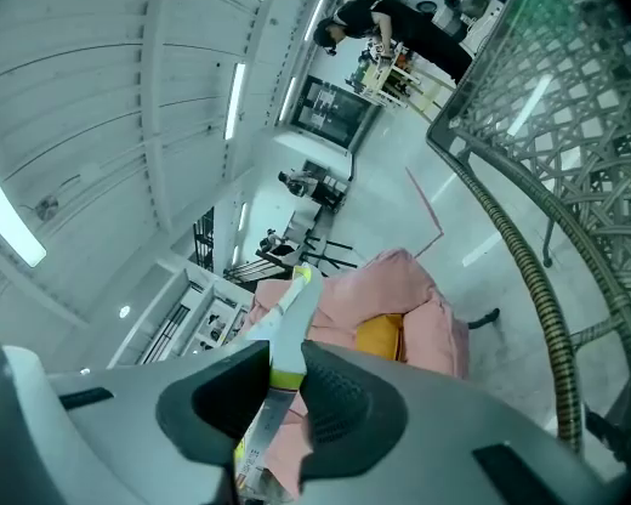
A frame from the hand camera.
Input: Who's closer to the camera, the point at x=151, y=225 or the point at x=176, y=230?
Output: the point at x=151, y=225
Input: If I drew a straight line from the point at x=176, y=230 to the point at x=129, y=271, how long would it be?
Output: 3.0 feet
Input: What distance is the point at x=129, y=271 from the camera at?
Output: 5.2 feet
